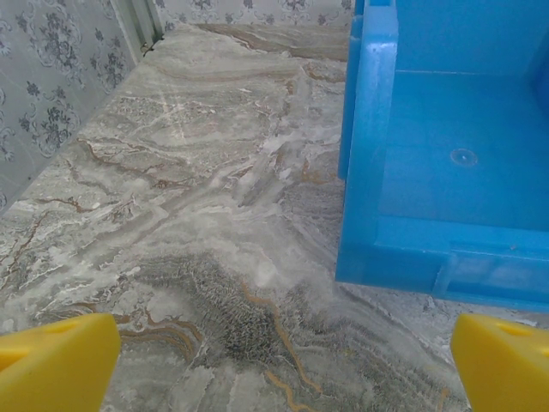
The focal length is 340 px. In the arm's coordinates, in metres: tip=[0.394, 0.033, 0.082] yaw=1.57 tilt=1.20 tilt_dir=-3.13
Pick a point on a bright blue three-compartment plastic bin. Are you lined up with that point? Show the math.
Bright blue three-compartment plastic bin: pixel (444, 152)
Going straight down, the gripper lands at: (291, 395)
Offset right in the image ≈ 0.106 m
Offset up in the image ≈ 0.143 m
Image right, in the arm's axes = (cos(yaw), sin(yaw)) = (cos(1.57), sin(1.57)) = (0.001, 1.000)
Image up, in the arm's axes = (-sin(yaw), cos(yaw)) = (-1.000, 0.001)
Move = offset right · image right + offset up · image up = 0.106 · (0.001, 1.000) + 0.143 · (-1.000, 0.001) = (-0.143, 0.106) m
New position = tip + move = (0.394, 0.033) + (-0.143, 0.106) = (0.251, 0.139) m
Distance to move = √((-0.143)² + 0.106²) = 0.178 m
Lined up (within 0.02 m)? 0.178 ≥ 0.02, so no
